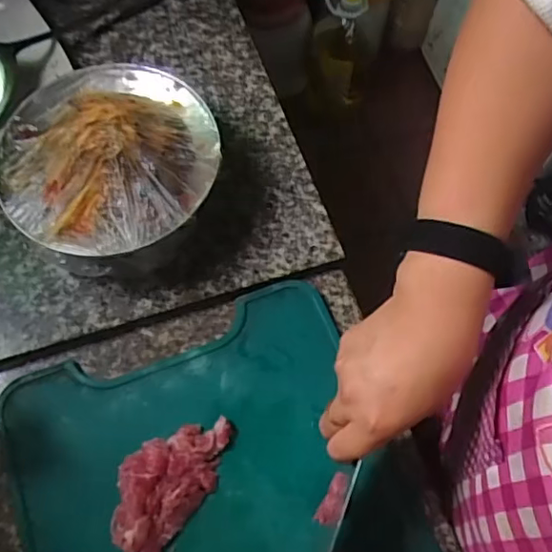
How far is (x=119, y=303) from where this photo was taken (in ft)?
1.657

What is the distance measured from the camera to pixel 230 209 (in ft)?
1.810

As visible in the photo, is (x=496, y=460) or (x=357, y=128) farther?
(x=357, y=128)

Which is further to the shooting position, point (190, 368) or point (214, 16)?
point (214, 16)

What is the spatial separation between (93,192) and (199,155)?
9.2cm

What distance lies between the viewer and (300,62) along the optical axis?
4.935 feet

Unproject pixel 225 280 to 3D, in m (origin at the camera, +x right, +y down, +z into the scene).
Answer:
(-0.046, 0.004, 0.517)

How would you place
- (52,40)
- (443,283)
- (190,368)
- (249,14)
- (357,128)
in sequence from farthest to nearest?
1. (357,128)
2. (249,14)
3. (52,40)
4. (190,368)
5. (443,283)

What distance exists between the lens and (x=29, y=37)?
1.988 feet

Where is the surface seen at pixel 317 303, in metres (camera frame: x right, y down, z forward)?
(0.038, 0.025, 0.517)

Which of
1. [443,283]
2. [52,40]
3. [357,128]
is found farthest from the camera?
[357,128]

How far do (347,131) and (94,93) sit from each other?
123.2 cm

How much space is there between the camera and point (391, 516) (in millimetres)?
449

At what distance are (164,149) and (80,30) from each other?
0.276m

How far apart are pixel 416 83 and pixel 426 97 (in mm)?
52

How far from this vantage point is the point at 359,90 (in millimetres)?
1603

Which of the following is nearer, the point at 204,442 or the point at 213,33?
the point at 204,442

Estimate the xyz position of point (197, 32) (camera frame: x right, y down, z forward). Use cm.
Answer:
(-8.8, -27.3, 65.2)

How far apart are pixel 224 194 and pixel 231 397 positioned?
197mm

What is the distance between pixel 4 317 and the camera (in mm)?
498

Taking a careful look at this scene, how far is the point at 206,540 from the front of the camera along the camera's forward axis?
0.435m

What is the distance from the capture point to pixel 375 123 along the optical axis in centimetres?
165.5

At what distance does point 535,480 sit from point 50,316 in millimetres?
396
